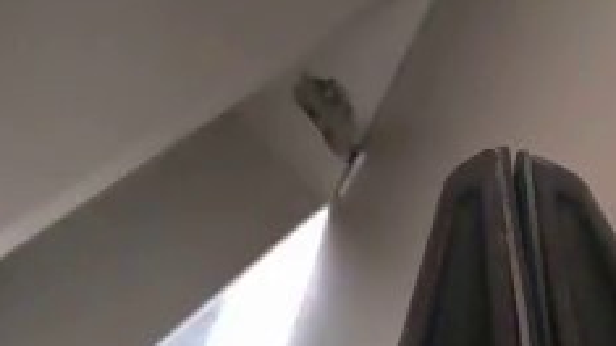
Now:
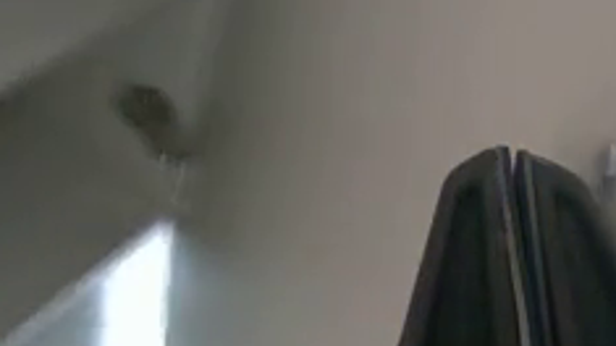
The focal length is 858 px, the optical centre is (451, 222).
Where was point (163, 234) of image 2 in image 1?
[324, 224]
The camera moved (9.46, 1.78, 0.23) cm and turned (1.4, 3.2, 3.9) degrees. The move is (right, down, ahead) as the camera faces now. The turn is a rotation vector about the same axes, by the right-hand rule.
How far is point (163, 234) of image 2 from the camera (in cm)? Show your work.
In image 1: (324, 224)
Lens distortion: small
With the camera's turn undone = (324, 224) rotated by (-1.4, -3.2, -3.9) degrees = (276, 255)
Parallax in x = 276 - 163 = 113 px
Pixels from centre = 276 - 451 = -175 px
Depth = (focal length * move right - pixels from centre * move ahead) / parallax = (858 * 9.46 - (-175) * 0.23) / 113 = (8116.68 - (-40.25)) / 113 = 8156.93 / 113 = 72.2 cm
